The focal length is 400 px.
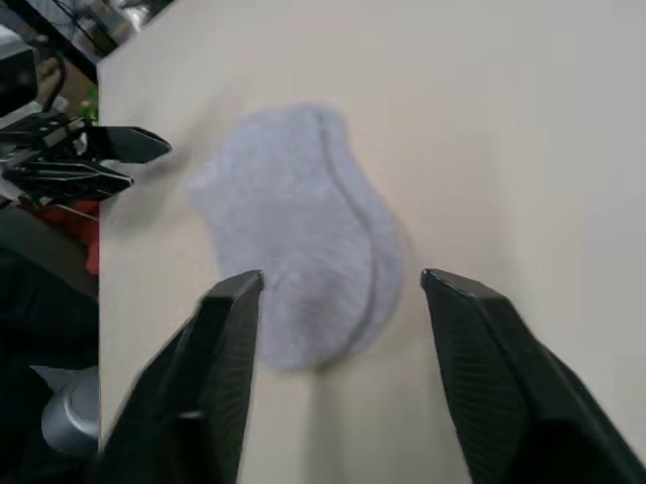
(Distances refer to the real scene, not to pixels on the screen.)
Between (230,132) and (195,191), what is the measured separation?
0.179ft

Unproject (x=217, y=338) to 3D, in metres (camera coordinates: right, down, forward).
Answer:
(-0.018, 0.017, 0.068)

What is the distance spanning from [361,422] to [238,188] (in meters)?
0.169

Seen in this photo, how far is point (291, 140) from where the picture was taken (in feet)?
0.846

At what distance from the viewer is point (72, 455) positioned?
36.9cm

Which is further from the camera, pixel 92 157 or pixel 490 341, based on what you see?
pixel 92 157

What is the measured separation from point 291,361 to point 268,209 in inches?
3.62

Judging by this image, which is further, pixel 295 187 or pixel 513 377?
pixel 295 187

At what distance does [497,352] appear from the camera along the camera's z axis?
0.213ft

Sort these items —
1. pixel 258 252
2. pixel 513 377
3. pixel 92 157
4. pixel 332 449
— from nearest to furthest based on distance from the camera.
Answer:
pixel 513 377 < pixel 332 449 < pixel 258 252 < pixel 92 157

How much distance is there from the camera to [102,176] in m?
0.261

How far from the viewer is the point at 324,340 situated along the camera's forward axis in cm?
17.1

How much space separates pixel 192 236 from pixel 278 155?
82 millimetres

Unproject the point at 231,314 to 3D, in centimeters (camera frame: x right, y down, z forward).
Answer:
(-1.7, 1.4, 7.4)

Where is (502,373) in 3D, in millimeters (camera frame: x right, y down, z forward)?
(29, 22, 63)

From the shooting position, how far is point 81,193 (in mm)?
271

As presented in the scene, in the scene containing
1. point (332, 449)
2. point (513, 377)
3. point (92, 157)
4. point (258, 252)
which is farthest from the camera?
point (92, 157)

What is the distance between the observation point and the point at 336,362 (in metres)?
0.165

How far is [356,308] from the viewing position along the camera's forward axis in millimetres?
170

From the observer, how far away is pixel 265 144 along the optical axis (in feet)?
0.887

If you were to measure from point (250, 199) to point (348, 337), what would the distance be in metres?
0.117

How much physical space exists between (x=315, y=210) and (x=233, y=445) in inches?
5.92

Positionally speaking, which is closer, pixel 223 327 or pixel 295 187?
pixel 223 327
